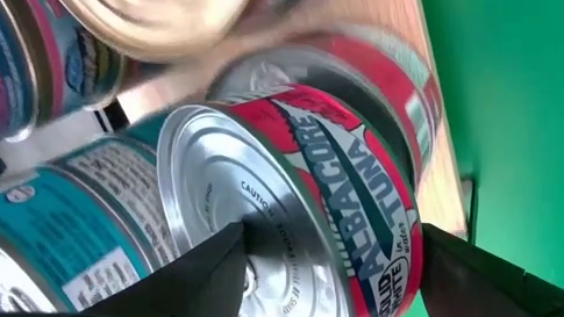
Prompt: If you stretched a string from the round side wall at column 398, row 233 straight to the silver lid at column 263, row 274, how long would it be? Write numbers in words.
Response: four centimetres

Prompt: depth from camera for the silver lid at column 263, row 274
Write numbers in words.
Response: ten centimetres

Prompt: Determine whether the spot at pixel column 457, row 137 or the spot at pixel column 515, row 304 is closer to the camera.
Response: the spot at pixel column 515, row 304

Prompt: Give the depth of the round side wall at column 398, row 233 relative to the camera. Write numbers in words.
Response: nine centimetres

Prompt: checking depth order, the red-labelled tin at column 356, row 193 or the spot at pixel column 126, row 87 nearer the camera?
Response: the red-labelled tin at column 356, row 193

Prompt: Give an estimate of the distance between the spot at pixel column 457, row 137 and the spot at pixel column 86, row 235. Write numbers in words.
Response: nineteen centimetres

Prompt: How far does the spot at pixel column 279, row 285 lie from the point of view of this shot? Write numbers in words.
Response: ten centimetres

